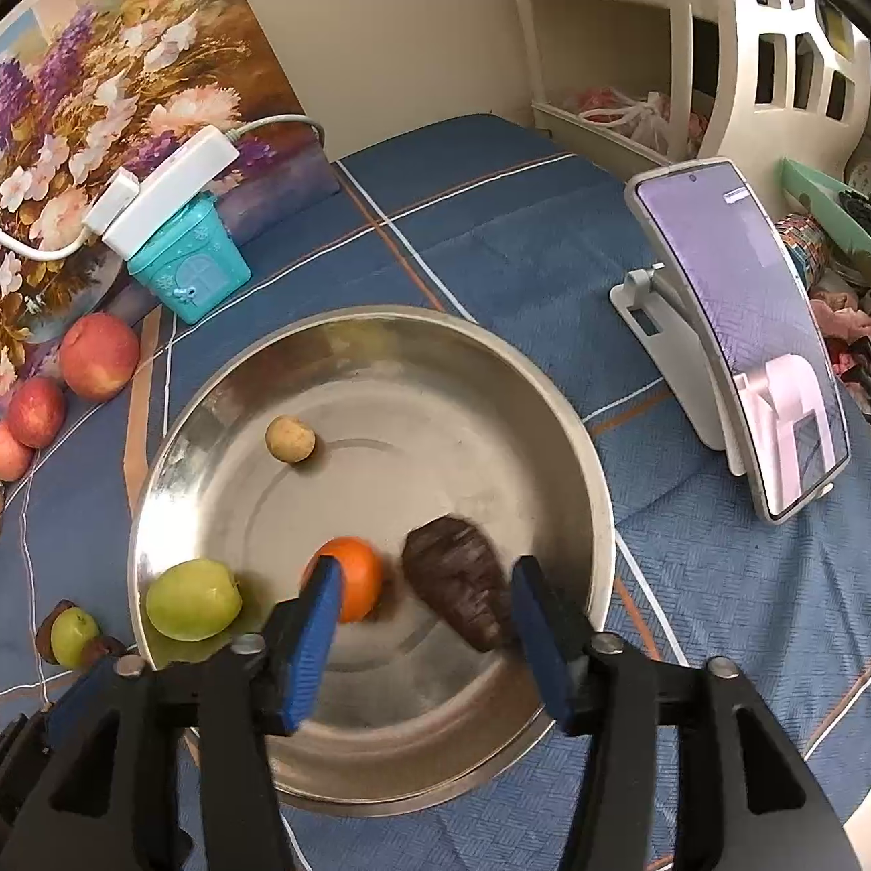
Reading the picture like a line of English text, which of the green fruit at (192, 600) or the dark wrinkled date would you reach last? the dark wrinkled date
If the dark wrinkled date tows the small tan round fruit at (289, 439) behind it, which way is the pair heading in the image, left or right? right
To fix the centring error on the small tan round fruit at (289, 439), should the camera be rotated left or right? left
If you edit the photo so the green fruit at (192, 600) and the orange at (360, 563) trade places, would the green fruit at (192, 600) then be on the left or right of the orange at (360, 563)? right
